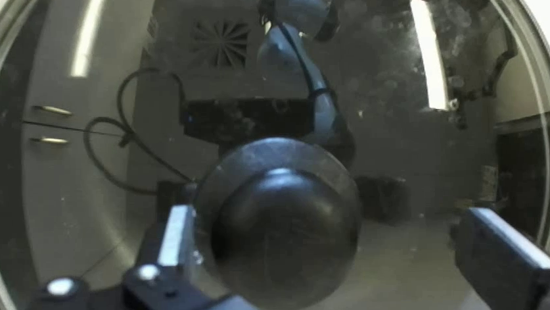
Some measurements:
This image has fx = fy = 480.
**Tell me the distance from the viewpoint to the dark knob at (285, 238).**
145 millimetres.

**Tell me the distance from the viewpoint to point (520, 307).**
132 millimetres.

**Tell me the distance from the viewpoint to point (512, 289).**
134 millimetres.

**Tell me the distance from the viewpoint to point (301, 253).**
146 millimetres.

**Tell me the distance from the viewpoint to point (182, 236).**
132 millimetres.

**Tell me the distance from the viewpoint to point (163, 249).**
127 millimetres.

